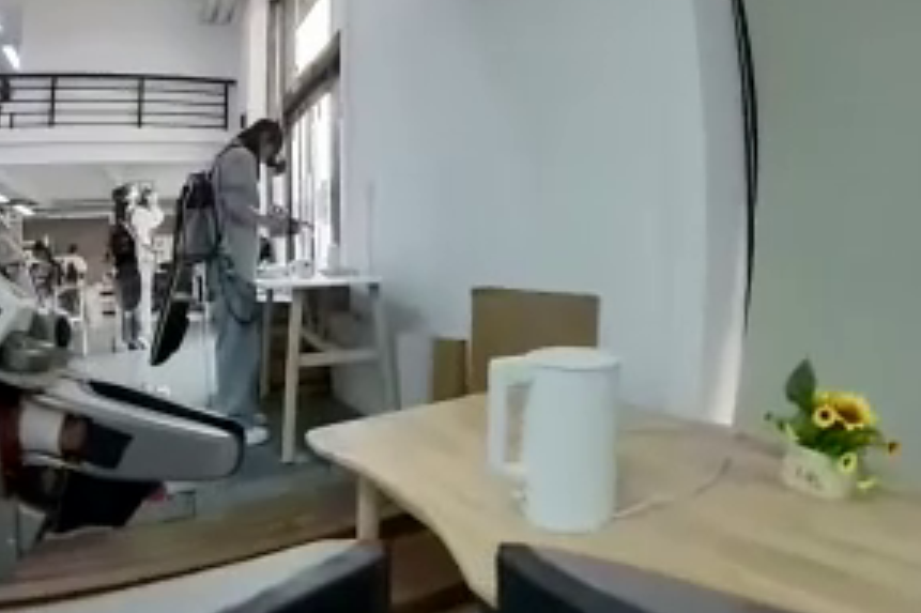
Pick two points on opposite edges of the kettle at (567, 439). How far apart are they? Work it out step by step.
Actual span ≈ 17.2 cm
Endpoints: (489, 439), (614, 439)
Apparent span = 614 − 489 = 125 px
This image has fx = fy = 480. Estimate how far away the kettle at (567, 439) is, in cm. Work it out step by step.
Distance from the camera = focal length × actual span ÷ apparent span = 480 × 17.2 ÷ 125 = 66.0 cm
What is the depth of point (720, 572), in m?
0.506
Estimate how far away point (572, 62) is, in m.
1.399
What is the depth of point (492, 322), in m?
1.800
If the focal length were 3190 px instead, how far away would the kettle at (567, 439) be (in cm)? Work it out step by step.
Distance from the camera = focal length × actual span ÷ apparent span = 3190 × 17.2 ÷ 125 = 438.9 cm
